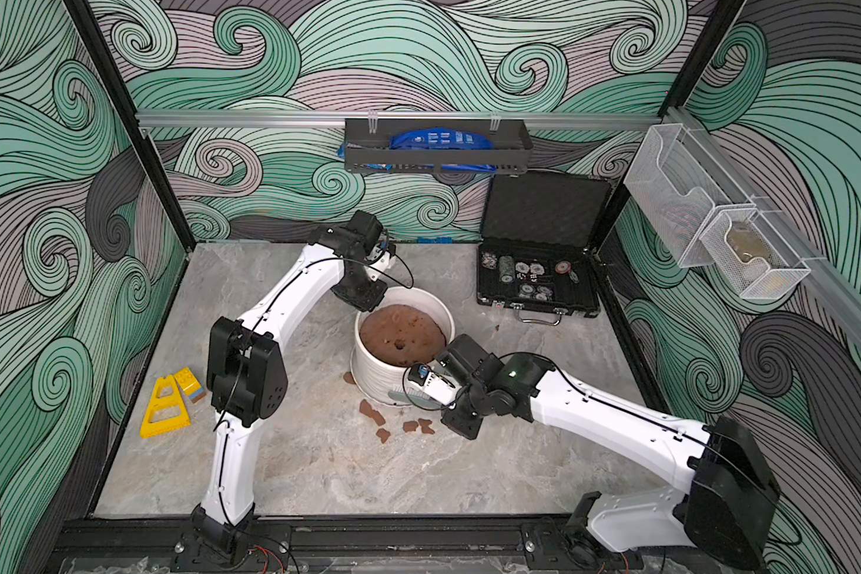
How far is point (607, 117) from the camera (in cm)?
97.5
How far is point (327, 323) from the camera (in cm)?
105.3
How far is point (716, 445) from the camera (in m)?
0.47
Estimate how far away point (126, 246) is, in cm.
97.4
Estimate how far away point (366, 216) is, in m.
0.75
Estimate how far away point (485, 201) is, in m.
1.15
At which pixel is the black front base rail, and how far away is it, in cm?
(141, 536), 77.2 cm
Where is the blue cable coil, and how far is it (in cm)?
(435, 140), 93.9 cm
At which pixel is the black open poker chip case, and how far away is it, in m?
(539, 226), 1.152 m
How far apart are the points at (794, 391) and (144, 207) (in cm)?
133.4
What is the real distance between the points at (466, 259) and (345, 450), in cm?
61.4
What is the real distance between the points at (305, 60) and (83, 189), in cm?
51.0
